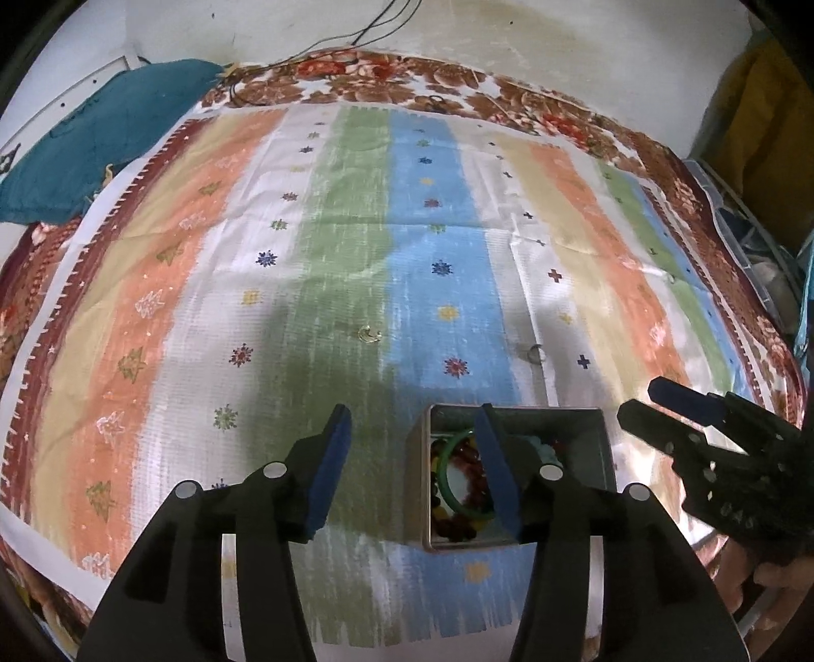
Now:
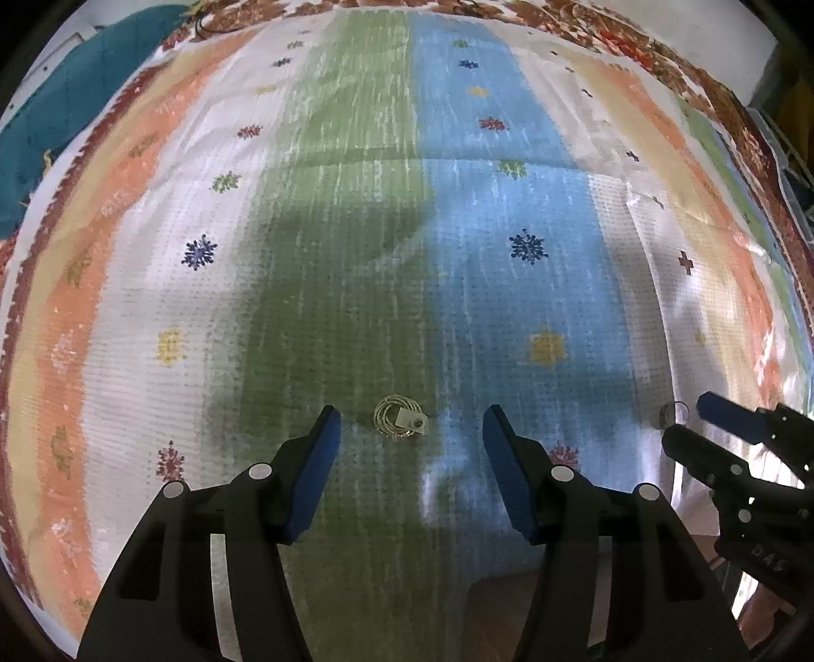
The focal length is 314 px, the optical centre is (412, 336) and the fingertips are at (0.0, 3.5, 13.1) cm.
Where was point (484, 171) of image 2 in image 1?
[421, 230]
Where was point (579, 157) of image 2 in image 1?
[484, 220]
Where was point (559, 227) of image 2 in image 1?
[462, 258]
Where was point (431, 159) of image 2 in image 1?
[393, 224]
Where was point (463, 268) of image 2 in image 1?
[406, 277]
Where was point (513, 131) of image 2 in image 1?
[444, 206]
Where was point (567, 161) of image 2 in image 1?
[474, 223]
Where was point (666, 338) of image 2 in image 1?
[530, 314]
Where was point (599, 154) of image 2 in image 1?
[500, 216]
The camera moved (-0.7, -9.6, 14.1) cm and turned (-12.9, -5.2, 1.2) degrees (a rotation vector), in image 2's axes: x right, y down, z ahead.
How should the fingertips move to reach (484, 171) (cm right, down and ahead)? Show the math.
Match in image 1: (421, 230)
Lens distortion: too large to triangulate
Depth: about 17.6 cm
Right of the camera: about 4.6 cm
Down from the camera: about -10.5 cm
Offset = (right, down, depth) - fingertips = (4.6, -10.5, 17.6) - (0.0, 3.5, 13.1) = (4.6, -14.0, 4.5) cm
Between the fingers? no
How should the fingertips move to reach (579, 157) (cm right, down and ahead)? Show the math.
Match in image 1: (484, 220)
Lens distortion: too large to triangulate
Depth: about 18.9 cm
Right of the camera: about 13.0 cm
Down from the camera: about -14.0 cm
Offset = (right, down, depth) - fingertips = (13.0, -14.0, 18.9) - (0.0, 3.5, 13.1) = (13.0, -17.5, 5.8) cm
Between the fingers? no
